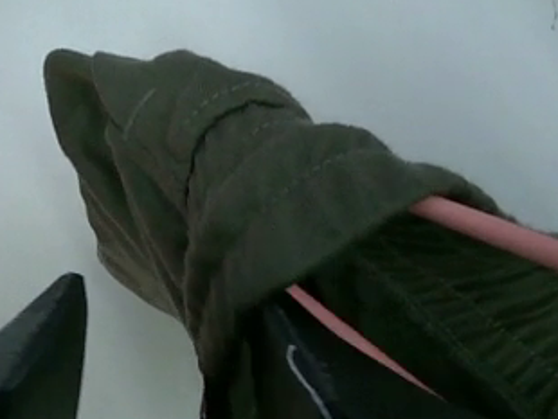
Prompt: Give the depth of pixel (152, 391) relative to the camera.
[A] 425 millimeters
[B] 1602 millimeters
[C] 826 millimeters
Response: [A]

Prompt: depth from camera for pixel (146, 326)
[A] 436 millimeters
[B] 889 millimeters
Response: [A]

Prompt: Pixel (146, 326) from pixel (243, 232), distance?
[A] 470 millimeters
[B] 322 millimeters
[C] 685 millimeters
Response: [B]

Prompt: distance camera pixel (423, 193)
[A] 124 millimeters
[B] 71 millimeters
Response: [A]

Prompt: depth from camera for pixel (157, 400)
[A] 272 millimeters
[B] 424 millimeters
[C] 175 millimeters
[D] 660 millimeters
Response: [B]

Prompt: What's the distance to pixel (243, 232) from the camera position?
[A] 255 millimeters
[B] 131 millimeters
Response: [B]

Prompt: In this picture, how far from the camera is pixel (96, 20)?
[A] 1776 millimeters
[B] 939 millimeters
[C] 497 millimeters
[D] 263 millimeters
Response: [C]

